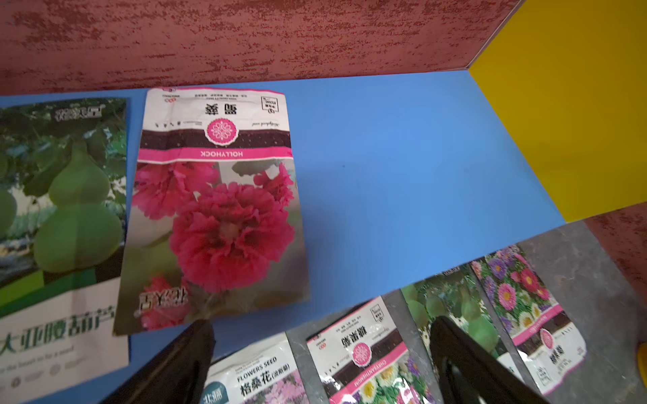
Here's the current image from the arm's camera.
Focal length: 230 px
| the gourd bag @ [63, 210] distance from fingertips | 17.1 centimeters |
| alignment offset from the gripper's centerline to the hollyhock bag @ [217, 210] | left 7.3 centimeters, up 1.0 centimeters |
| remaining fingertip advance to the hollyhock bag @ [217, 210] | 7.8 centimeters |
